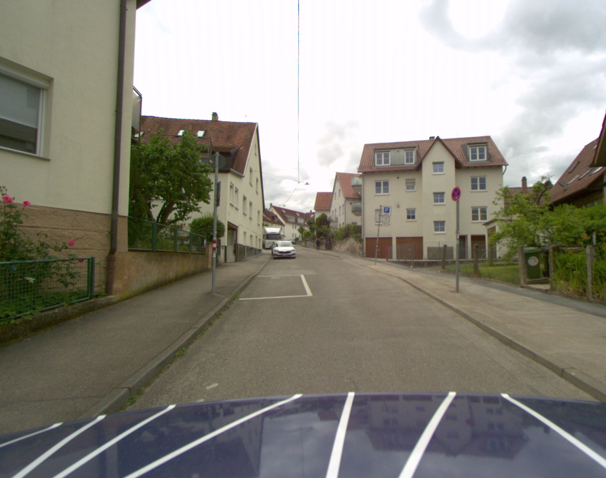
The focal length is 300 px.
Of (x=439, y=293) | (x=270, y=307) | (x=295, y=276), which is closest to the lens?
(x=270, y=307)

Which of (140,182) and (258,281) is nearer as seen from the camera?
(140,182)

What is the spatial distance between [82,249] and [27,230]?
81cm

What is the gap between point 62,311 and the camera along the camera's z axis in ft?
18.2

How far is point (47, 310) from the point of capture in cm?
546

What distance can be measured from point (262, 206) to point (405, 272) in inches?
784

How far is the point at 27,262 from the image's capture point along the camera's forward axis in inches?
197

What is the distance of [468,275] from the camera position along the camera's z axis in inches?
413

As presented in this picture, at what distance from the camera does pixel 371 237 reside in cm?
2743

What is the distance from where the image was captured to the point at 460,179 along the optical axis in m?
25.0

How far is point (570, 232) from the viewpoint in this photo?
8.47 metres

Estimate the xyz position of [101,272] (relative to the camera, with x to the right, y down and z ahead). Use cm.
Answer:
(-382, 67, 660)

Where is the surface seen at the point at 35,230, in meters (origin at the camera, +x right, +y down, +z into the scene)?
(-4.41, -0.13, 5.92)

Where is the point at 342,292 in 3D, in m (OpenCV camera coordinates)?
(1.35, 1.70, 9.36)

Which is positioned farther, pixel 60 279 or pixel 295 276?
pixel 295 276

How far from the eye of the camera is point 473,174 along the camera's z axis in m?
24.6

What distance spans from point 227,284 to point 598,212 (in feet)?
47.0

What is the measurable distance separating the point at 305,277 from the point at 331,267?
5232 millimetres

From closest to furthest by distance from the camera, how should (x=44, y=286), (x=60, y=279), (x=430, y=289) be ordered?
1. (x=44, y=286)
2. (x=60, y=279)
3. (x=430, y=289)

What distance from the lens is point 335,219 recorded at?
1882 inches

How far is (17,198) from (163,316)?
297 cm

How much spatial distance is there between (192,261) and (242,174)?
1341 cm
